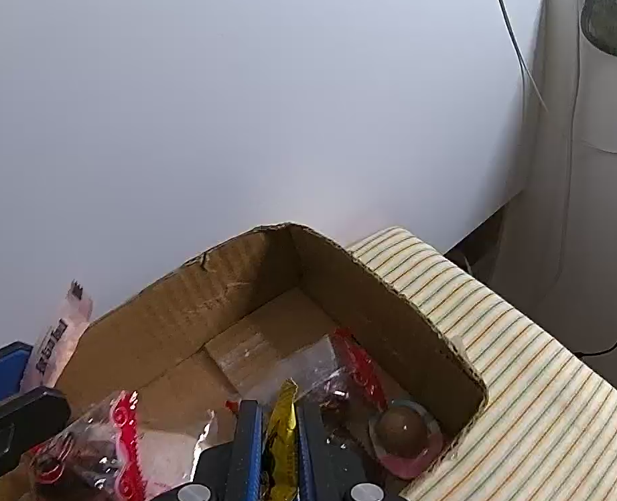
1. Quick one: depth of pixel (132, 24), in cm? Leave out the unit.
16.1
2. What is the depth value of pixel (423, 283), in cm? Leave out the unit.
28.0
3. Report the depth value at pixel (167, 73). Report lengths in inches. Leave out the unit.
7.3
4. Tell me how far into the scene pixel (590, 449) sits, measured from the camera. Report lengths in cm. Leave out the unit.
17.5
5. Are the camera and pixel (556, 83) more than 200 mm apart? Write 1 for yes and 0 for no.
1
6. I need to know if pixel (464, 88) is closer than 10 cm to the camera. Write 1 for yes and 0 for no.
0
